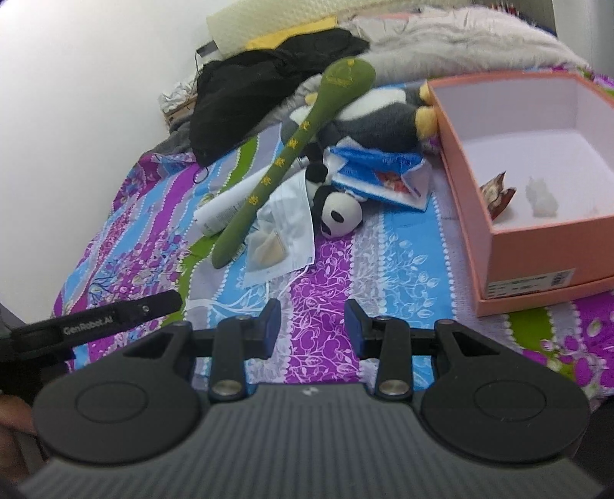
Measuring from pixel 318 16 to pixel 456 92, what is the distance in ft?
5.412

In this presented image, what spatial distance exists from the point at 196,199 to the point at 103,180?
3.733 feet

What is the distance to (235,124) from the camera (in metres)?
0.686

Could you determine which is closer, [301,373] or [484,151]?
[301,373]

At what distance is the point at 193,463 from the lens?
0.036 metres

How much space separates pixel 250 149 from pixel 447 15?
1058 millimetres

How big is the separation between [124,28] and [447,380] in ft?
7.730

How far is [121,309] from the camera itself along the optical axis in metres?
0.151

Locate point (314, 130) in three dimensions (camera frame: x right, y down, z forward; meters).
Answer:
(0.006, -0.180, 0.449)

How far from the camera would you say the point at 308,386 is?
0.203 feet

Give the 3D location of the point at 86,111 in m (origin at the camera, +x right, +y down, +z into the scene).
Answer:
(-1.272, -0.725, 1.122)

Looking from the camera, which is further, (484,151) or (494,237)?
(484,151)

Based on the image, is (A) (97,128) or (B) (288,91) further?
(A) (97,128)

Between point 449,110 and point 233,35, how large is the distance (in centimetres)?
188.6

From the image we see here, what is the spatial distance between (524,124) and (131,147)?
6.266 feet

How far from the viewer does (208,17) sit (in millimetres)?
1511

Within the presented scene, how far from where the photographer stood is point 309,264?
355mm

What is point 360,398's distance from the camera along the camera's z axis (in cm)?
5.7

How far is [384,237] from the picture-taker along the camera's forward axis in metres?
0.358

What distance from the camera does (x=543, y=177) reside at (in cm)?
30.9

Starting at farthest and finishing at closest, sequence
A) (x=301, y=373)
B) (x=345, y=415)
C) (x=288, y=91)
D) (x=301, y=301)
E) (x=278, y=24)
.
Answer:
(x=278, y=24)
(x=288, y=91)
(x=301, y=301)
(x=301, y=373)
(x=345, y=415)

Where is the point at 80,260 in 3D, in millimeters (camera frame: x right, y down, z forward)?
(-752, 69, 707)

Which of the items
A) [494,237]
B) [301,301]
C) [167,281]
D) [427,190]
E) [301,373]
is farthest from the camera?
[167,281]
